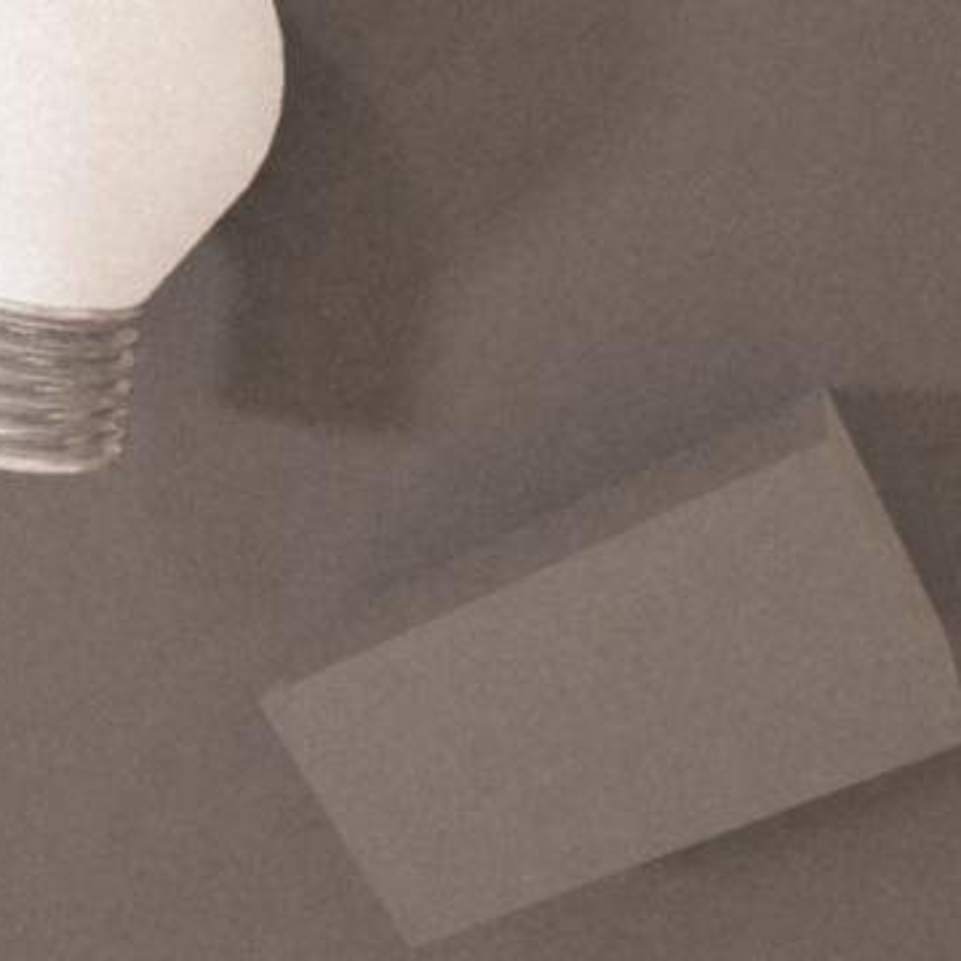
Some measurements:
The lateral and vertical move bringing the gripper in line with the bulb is 7 centimeters left and 4 centimeters up.
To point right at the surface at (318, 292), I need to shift 5 centimeters left and 1 centimeter up.
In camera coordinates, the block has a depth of 17 centimeters.
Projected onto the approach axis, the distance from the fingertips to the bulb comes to 8 centimeters.
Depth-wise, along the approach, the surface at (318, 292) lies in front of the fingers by 12 centimeters.
